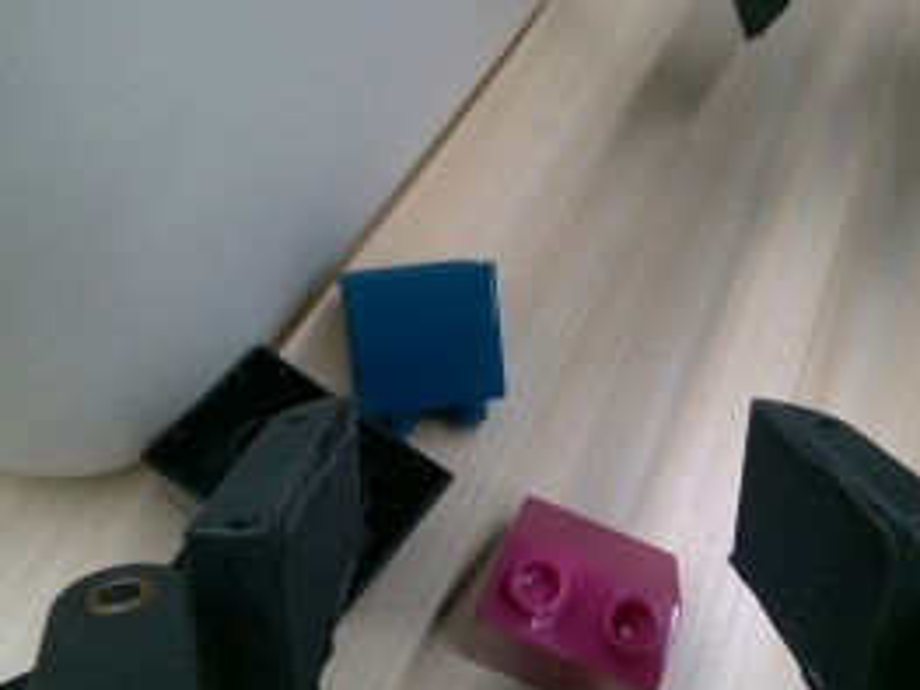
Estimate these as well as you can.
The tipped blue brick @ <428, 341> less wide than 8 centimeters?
Yes.
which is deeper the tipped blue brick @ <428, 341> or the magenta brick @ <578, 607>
tipped blue brick
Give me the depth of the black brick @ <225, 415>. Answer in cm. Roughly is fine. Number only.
14
